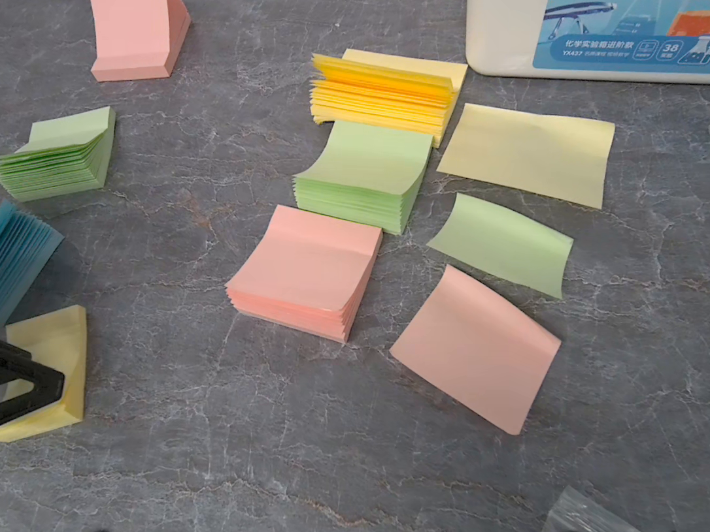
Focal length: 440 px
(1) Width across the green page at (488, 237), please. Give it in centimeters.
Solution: around 4.2cm
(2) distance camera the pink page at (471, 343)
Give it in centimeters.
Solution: around 25.2cm
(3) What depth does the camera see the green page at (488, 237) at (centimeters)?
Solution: around 28.3cm
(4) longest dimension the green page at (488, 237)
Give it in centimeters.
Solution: around 7.6cm
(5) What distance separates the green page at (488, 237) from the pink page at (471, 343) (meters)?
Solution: around 0.071m
